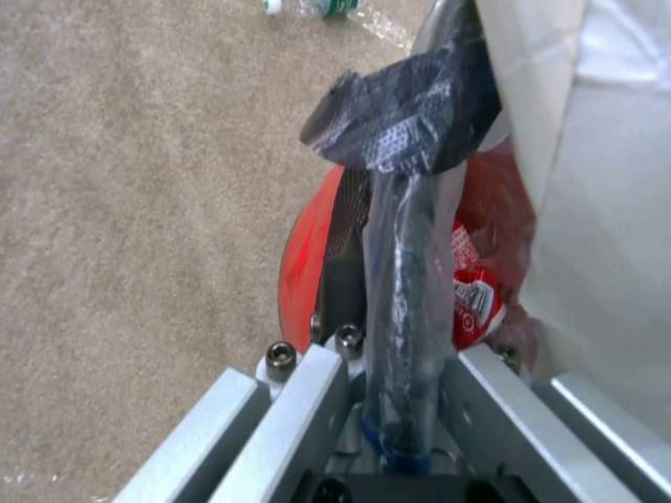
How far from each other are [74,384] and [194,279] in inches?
5.22

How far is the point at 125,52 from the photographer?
441 mm

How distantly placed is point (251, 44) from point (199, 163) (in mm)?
177

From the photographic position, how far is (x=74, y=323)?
342mm

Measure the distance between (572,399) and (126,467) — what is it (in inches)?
14.80

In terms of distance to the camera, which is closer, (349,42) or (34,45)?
(34,45)

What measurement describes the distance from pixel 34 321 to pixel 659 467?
0.44 meters

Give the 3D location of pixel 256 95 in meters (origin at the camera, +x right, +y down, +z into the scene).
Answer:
(-0.110, -0.165, 0.490)

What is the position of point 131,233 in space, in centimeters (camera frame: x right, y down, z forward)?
(-22.6, -1.3, 38.2)

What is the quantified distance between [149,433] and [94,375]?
0.07m

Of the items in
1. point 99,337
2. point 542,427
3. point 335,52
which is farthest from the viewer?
point 335,52

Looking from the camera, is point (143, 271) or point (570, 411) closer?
point (570, 411)

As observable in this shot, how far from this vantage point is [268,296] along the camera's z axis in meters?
0.41

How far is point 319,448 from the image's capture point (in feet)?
0.26

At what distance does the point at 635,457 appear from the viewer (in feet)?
0.22

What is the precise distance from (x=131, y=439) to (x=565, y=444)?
374 mm

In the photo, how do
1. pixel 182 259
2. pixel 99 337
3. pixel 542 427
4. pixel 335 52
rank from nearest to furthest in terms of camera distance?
pixel 542 427 → pixel 99 337 → pixel 182 259 → pixel 335 52

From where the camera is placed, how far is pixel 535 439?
0.226ft

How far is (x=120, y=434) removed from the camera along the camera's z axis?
1.080ft

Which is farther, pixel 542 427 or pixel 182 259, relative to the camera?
pixel 182 259

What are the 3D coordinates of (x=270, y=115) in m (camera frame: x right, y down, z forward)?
(-0.090, -0.143, 0.488)

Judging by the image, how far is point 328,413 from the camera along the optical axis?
84mm

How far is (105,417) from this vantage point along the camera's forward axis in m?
0.33
